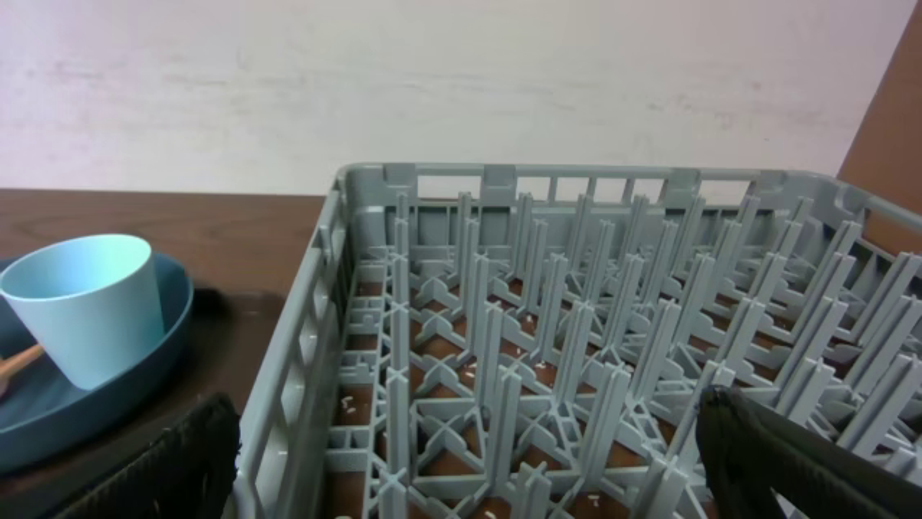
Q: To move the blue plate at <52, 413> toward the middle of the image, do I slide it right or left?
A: right
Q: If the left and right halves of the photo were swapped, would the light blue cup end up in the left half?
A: no
